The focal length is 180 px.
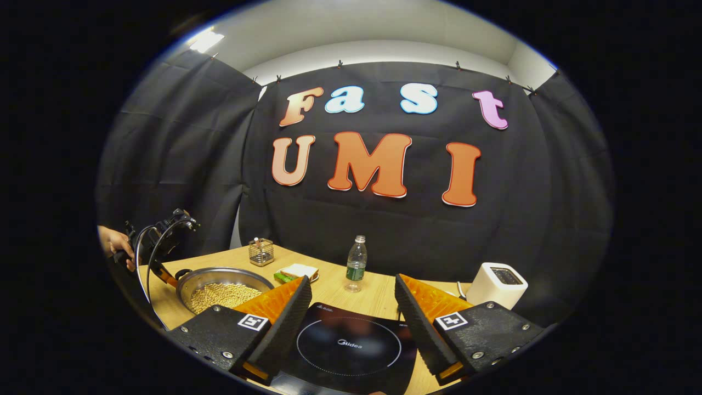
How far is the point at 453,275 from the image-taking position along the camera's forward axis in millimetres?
626

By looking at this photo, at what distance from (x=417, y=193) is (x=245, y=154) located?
100.5 centimetres

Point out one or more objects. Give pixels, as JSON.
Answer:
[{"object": "induction cooktop", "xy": [351, 351]}]

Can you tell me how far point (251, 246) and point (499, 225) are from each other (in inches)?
41.28

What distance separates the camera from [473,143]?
0.55 metres

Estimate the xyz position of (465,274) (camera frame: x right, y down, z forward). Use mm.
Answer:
(514, 375, 606)

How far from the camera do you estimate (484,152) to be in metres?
0.54

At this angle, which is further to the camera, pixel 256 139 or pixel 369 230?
pixel 256 139

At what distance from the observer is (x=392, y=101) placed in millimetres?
646

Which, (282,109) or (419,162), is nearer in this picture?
(419,162)

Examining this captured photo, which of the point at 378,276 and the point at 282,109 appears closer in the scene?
the point at 378,276

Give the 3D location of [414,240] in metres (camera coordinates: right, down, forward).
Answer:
(0.262, 0.182, 0.685)

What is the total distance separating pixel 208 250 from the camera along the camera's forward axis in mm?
769

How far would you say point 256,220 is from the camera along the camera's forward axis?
95.6cm

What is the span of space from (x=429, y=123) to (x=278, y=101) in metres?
0.88

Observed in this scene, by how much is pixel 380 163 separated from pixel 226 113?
97.4 centimetres

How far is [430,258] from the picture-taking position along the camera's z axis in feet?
2.19

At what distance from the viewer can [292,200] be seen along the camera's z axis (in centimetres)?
85.3
